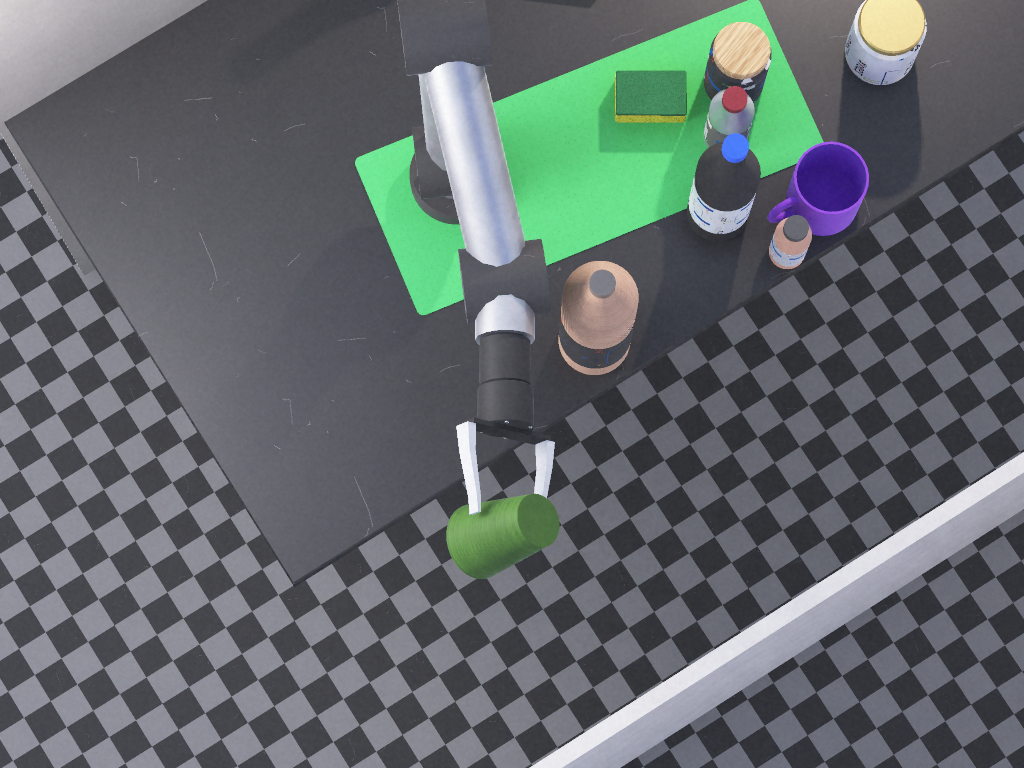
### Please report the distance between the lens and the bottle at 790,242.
367 centimeters

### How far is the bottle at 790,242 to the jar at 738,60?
23 centimeters

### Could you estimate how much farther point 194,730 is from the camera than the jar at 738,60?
80 centimeters

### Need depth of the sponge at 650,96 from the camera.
377 centimeters

